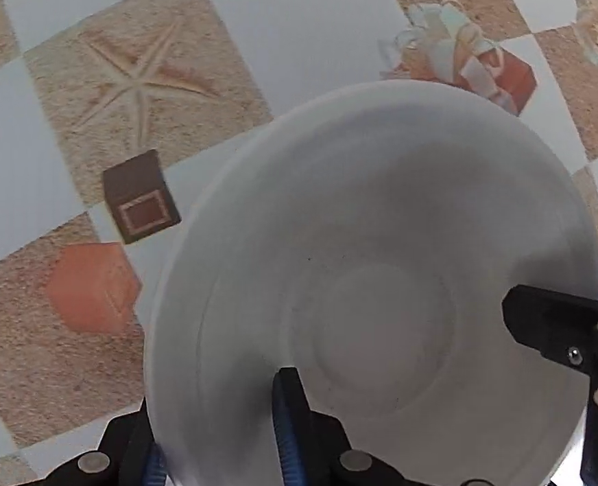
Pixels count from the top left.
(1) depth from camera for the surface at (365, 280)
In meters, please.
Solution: 0.129 m
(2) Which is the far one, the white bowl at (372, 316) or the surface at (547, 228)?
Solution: the white bowl at (372, 316)
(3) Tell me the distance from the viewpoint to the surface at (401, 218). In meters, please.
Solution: 0.122 m
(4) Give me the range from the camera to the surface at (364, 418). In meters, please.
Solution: 0.133 m
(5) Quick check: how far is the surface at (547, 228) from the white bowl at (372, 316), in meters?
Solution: 0.061 m
